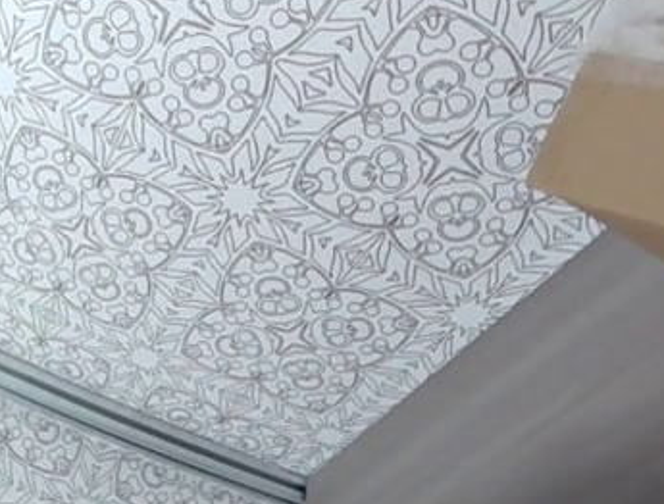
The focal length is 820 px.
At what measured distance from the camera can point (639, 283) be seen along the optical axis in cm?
46.3

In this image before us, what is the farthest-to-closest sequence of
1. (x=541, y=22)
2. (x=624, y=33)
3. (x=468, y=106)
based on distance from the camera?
(x=468, y=106) > (x=541, y=22) > (x=624, y=33)

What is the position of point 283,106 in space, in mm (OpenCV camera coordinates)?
(-34, -97, 536)

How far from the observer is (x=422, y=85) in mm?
505

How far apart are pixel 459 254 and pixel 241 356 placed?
24.3 cm

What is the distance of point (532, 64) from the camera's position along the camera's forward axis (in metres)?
0.478

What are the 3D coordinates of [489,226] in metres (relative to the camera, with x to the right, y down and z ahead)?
(0.113, -0.019, 0.579)

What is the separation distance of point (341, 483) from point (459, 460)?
20.6cm

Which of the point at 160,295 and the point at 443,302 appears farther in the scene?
the point at 160,295

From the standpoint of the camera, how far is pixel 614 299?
0.481 metres

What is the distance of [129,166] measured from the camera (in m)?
0.595

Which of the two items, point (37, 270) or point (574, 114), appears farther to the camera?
point (37, 270)

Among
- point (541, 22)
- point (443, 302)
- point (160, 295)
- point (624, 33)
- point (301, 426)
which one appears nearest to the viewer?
point (624, 33)

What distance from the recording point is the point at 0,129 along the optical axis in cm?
58.5

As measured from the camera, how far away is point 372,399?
0.753 meters

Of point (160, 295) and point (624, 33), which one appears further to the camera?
point (160, 295)

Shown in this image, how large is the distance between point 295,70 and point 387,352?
285 mm

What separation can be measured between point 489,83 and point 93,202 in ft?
1.068

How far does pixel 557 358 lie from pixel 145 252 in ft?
1.125

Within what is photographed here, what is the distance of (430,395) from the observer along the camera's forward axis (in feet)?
2.156

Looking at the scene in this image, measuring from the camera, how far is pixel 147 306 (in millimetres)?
708

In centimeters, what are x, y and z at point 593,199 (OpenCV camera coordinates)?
(8.1, -1.7, 24.3)

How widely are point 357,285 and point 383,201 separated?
0.094 m
